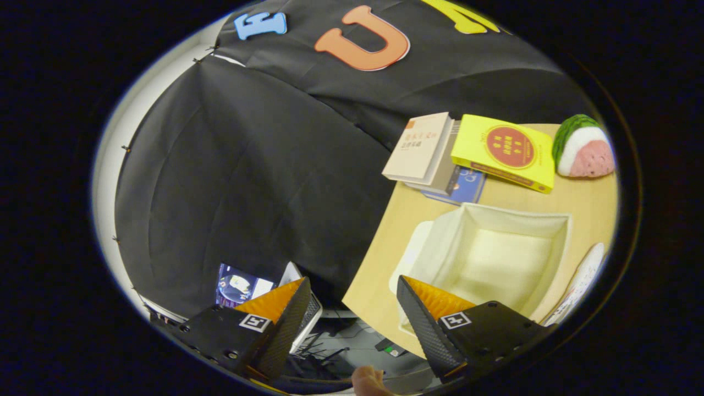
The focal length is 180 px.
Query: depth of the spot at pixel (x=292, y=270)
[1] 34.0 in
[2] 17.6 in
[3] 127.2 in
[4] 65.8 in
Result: 1
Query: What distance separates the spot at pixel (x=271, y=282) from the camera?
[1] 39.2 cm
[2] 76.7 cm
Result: 2
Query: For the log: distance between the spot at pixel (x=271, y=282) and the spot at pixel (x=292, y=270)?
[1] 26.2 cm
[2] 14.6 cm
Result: 2
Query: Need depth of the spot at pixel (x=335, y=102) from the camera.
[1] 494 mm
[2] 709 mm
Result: 2
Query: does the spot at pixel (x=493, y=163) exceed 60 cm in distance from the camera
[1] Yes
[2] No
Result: 2
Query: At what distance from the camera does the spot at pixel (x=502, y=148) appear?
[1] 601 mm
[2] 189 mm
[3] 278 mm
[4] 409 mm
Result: 3
